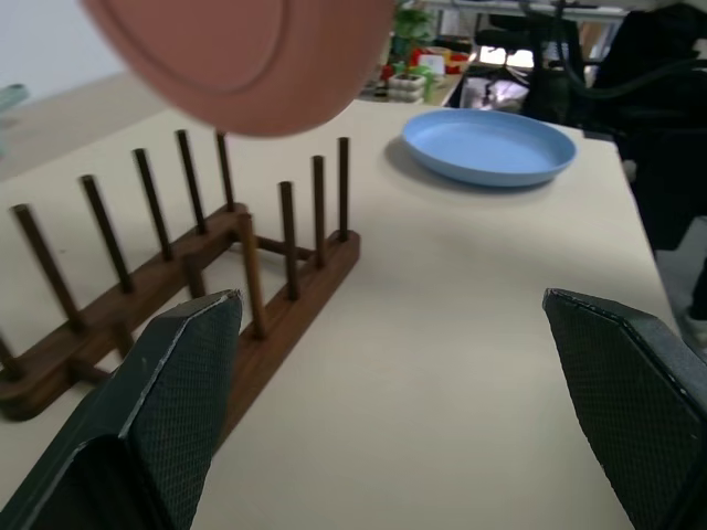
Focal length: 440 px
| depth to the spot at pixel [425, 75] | 110 cm |
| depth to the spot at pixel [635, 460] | 7 cm |
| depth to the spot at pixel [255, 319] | 23 cm |
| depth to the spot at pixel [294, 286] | 26 cm |
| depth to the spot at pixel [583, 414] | 9 cm |
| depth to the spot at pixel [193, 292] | 19 cm |
